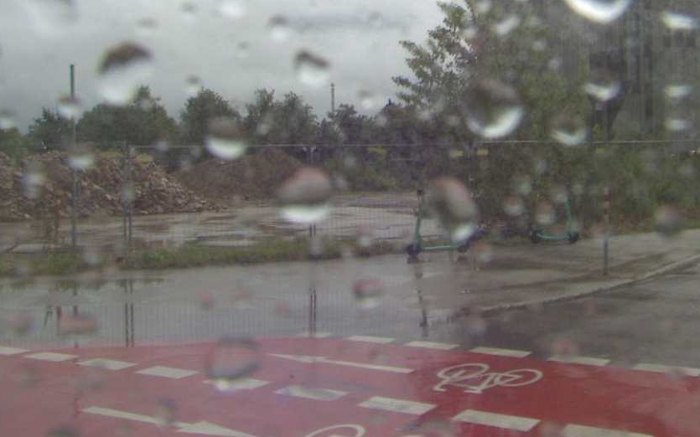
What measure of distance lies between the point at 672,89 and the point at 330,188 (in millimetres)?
41832

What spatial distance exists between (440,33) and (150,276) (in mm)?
8622

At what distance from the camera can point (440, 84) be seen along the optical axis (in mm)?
17696

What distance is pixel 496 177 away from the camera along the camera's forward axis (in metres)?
18.1

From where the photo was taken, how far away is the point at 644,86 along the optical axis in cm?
7505

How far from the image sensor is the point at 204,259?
1423 cm

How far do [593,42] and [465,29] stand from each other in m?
61.1

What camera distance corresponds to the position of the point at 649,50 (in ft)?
247

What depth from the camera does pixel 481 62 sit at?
701 inches

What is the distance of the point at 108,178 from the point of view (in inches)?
1207

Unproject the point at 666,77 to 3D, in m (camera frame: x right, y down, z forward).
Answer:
(29.64, -12.67, 75.52)

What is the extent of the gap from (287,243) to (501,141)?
18.6ft

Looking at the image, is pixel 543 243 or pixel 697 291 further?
pixel 543 243

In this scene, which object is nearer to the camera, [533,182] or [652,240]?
[652,240]

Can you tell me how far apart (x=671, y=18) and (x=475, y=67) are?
65.0 m

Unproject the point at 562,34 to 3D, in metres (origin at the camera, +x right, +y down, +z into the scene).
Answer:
(19.23, -15.99, 73.13)

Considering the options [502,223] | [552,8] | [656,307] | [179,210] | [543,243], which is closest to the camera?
[656,307]

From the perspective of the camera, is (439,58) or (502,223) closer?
(439,58)

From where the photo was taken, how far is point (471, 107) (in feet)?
60.4

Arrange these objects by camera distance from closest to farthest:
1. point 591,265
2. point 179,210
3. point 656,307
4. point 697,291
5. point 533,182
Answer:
point 656,307 < point 697,291 < point 591,265 < point 533,182 < point 179,210

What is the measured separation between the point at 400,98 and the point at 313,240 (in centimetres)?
491

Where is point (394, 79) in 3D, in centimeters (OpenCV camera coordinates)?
(100, -300, 1821)

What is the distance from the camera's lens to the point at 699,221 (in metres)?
20.0
